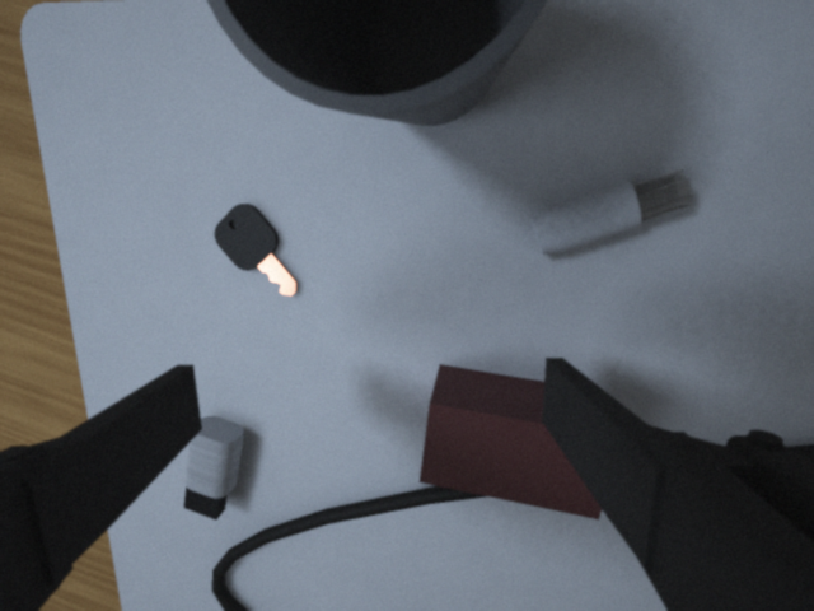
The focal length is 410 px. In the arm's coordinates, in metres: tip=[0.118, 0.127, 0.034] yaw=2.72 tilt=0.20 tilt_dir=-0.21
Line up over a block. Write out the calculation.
Block: at (499, 443)
Where the gripper would land: (402, 339)
Gap right in the image ≈ 0.038 m
Gap up in the image ≈ -0.022 m
Image right, in the arm's axes = (cos(yaw), sin(yaw)) = (cos(2.72), sin(2.72)) = (-0.912, 0.409)
Image up, in the arm's axes = (-sin(yaw), cos(yaw)) = (-0.409, -0.912)
Move = gap right × image right + gap up × image up = 0.038 × (-0.912, 0.409) + (-0.022) × (-0.409, -0.912) = (-0.026, 0.036) m
Goal = tip + move = (0.118, 0.127) + (-0.026, 0.036) = (0.092, 0.163) m
Distance to move = √((-0.026)² + 0.036²) = 0.044 m
Already lined up (within 0.02 m)? 0.044 ≥ 0.02, so no
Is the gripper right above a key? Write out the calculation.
Key: at (253, 245)
Where the gripper would land: (402, 339)
Gap right in the image ≈ -0.061 m
Gap up in the image ≈ 0.038 m
Image right, in the arm's axes = (cos(yaw), sin(yaw)) = (cos(2.72), sin(2.72)) = (-0.912, 0.409)
Image up, in the arm's axes = (-sin(yaw), cos(yaw)) = (-0.409, -0.912)
Move = gap right × image right + gap up × image up = -0.061 × (-0.912, 0.409) + 0.038 × (-0.409, -0.912) = (0.040, -0.060) m
Goal = tip + move = (0.118, 0.127) + (0.040, -0.060) = (0.158, 0.067) m
Distance to move = √(0.040² + (-0.060)²) = 0.072 m
Lined up (within 0.02 m)? 0.072 ≥ 0.02, so no
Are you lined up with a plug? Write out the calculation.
Plug: at (213, 466)
Where the gripper would land: (402, 339)
Gap right in the image ≈ -0.084 m
Gap up in the image ≈ -0.059 m
Image right, in the arm's axes = (cos(yaw), sin(yaw)) = (cos(2.72), sin(2.72)) = (-0.912, 0.409)
Image up, in the arm's axes = (-sin(yaw), cos(yaw)) = (-0.409, -0.912)
Move = gap right × image right + gap up × image up = -0.084 × (-0.912, 0.409) + (-0.059) × (-0.409, -0.912) = (0.101, 0.019) m
Goal = tip + move = (0.118, 0.127) + (0.101, 0.019) = (0.219, 0.146) m
Distance to move = √(0.101² + 0.019²) = 0.103 m
Lined up (within 0.02 m)? 0.103 ≥ 0.02, so no
